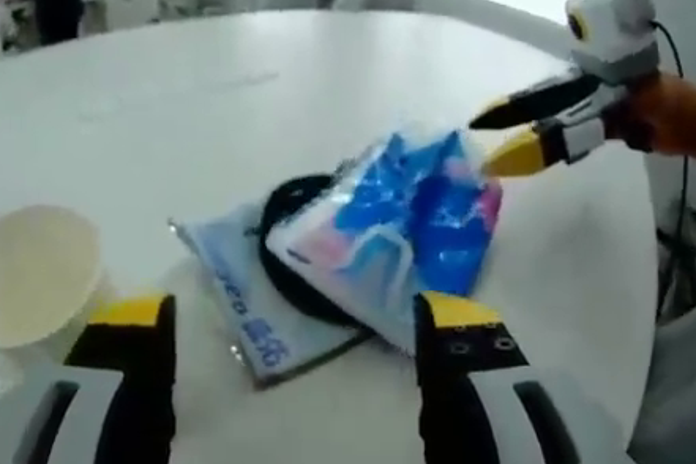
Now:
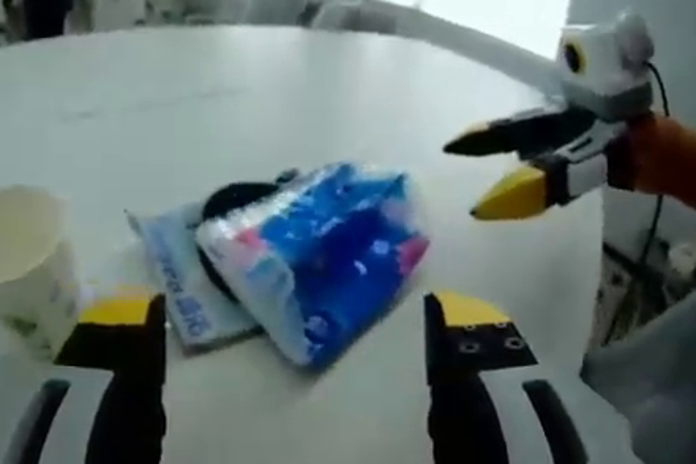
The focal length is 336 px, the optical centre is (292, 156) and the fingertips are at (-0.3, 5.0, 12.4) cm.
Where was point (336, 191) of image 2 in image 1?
[394, 166]
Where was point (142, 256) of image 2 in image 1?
[198, 274]
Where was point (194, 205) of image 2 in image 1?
[253, 208]
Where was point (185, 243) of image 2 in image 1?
[246, 253]
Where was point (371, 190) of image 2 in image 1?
[426, 157]
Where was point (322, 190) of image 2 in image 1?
[382, 165]
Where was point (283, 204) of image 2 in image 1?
[348, 190]
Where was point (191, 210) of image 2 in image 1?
[250, 213]
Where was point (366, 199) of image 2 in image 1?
[423, 169]
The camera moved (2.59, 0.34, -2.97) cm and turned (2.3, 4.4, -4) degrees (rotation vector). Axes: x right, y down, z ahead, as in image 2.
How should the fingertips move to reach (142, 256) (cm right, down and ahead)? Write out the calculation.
Match in image 1: (198, 274)
Lens distortion: too large to triangulate
Depth by eye ≈ 21.6 cm
Right of the camera ≈ -10.7 cm
Down from the camera ≈ 7.2 cm
From the fingertips = (right, down, depth) − fingertips = (-10.7, 7.2, 21.6) − (-0.3, 5.0, 12.4) = (-10.4, 2.2, 9.2) cm
Is that point where the fingertips would close? no
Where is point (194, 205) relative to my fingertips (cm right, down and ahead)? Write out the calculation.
Match in image 1: (253, 208)
Lens distortion: too large to triangulate
Depth by eye ≈ 25.8 cm
Right of the camera ≈ -7.8 cm
Down from the camera ≈ 3.9 cm
From the fingertips = (right, down, depth) − fingertips = (-7.8, 3.9, 25.8) − (-0.3, 5.0, 12.4) = (-7.5, -1.1, 13.4) cm
Is that point where the fingertips would close? no
